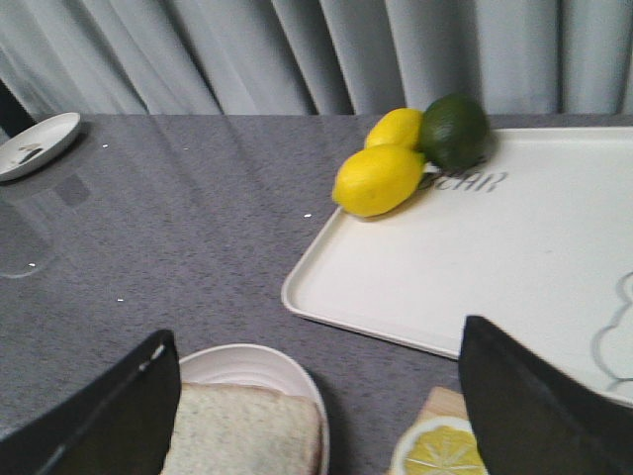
Q: Is it false that the white tray at (524, 246) sits right of the photo's centre?
A: No.
Q: Which half of the photo would a careless crop have to discard to lose the part of the white tray at (524, 246), right or left?
A: Right.
Q: Measuring the bread at (235, 429)'s sideways offset from the gripper along the camera's left-to-right axis, is it positive or negative?
A: Negative.
